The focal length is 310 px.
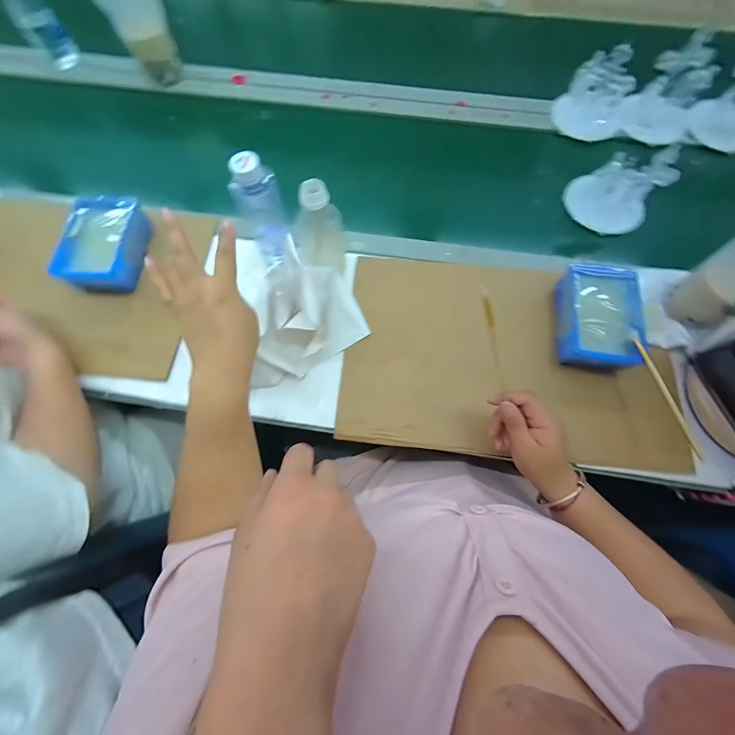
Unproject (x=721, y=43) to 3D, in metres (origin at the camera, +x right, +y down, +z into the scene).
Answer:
(0.602, -0.551, 0.534)

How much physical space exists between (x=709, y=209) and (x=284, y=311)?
26.56 inches

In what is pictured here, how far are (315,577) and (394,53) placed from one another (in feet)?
4.005

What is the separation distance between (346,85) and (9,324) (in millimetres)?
718

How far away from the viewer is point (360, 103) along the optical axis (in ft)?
2.133

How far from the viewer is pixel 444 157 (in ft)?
2.319

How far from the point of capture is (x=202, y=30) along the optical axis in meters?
0.854

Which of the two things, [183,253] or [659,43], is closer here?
[183,253]

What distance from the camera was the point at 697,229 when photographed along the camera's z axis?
20.60 inches

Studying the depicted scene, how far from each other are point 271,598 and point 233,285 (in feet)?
0.872

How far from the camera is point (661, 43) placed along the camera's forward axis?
546 mm

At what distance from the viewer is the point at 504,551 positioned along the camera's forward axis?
0.251 m

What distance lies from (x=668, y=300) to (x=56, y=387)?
883mm

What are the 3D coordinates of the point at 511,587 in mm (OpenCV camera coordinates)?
(103, 157, 224)

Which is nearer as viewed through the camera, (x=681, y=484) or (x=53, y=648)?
(x=53, y=648)

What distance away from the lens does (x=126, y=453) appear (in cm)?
48.5

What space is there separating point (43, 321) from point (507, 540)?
63.1 cm

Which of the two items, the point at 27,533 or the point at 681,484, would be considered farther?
the point at 681,484

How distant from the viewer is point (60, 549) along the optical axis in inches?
11.35

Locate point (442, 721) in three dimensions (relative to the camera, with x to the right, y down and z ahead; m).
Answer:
(0.037, 0.176, 0.156)

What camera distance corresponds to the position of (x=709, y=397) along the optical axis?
1.390 feet

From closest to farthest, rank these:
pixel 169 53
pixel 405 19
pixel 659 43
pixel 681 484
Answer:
pixel 681 484
pixel 659 43
pixel 169 53
pixel 405 19

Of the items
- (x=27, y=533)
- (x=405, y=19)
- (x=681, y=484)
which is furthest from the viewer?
(x=405, y=19)
